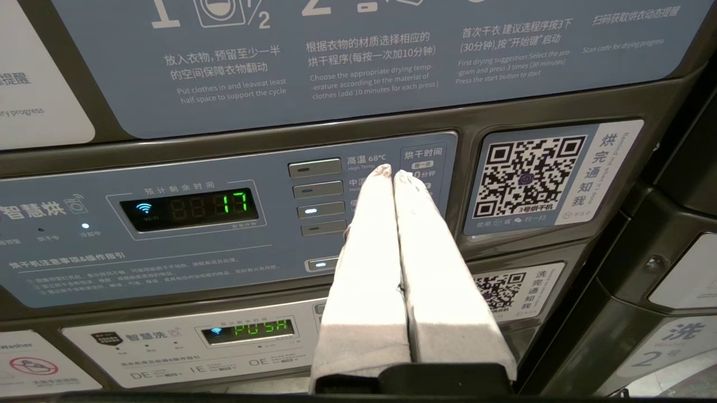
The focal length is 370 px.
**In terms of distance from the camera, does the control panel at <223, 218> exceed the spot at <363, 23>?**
Yes

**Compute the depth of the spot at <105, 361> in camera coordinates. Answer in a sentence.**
The spot at <105, 361> appears at a camera distance of 35.8 cm.

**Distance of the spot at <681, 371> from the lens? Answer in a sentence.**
Looking through the camera, the spot at <681, 371> is about 55.6 cm away.

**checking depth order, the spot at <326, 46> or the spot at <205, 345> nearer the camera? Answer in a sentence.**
Between the spot at <326, 46> and the spot at <205, 345>, the lens is nearest to the spot at <326, 46>.

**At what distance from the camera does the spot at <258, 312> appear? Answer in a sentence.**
Along the camera's viewing axis, the spot at <258, 312> is 33.3 cm out.

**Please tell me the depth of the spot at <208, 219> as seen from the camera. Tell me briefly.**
The depth of the spot at <208, 219> is 25.2 cm.

